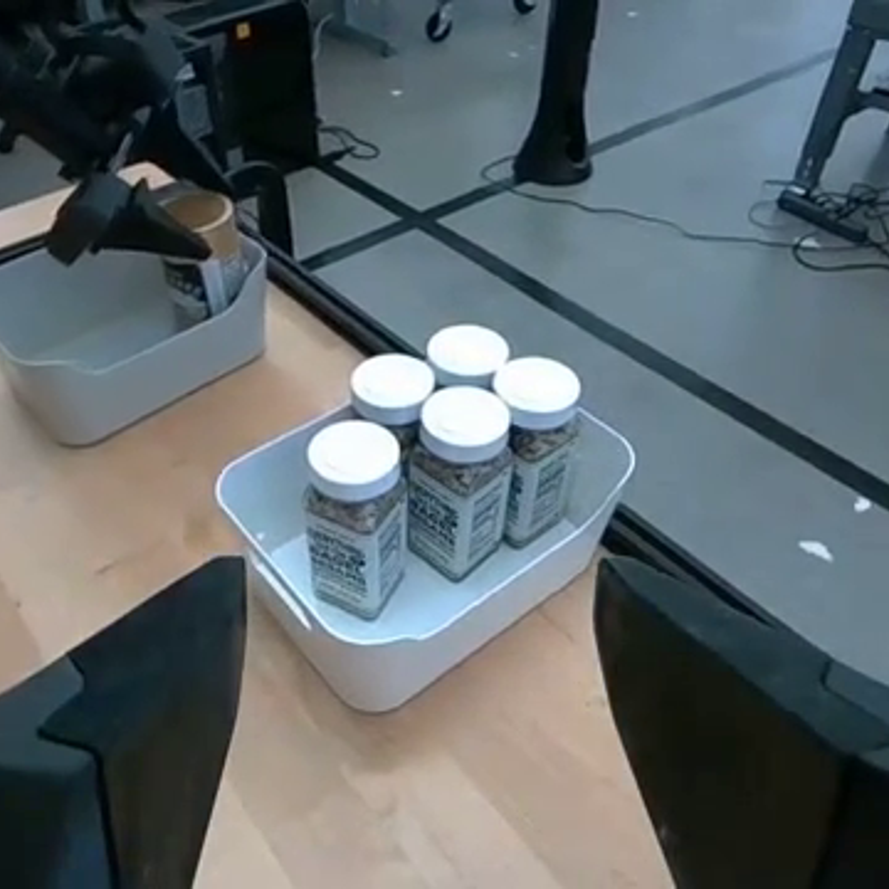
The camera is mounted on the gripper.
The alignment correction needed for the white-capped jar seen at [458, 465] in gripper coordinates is 5 cm to the right and 9 cm down.
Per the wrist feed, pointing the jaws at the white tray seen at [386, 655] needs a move down.
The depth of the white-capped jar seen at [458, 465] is 40 cm.
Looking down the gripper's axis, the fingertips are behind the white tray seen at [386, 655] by 21 cm.
